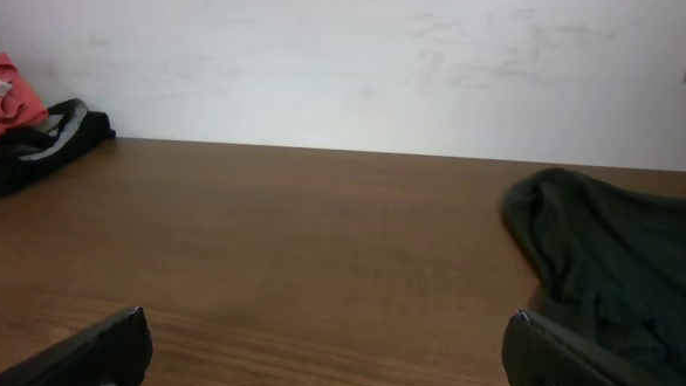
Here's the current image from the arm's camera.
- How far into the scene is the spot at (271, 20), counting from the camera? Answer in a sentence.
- The spot at (271, 20) is at a depth of 55.8 centimeters.
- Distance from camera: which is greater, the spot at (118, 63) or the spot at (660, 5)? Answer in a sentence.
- Of the spot at (118, 63) and the spot at (660, 5), the one sitting further away is the spot at (118, 63).
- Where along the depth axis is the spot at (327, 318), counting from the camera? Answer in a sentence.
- Along the camera's viewing axis, the spot at (327, 318) is 32.3 centimeters out.
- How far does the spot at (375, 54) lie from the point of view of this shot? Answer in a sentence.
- The spot at (375, 54) sits 55.9 centimeters from the camera.
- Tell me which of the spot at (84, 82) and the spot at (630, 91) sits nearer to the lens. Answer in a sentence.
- Of the two, the spot at (84, 82) and the spot at (630, 91), the one nearest the camera is the spot at (630, 91).
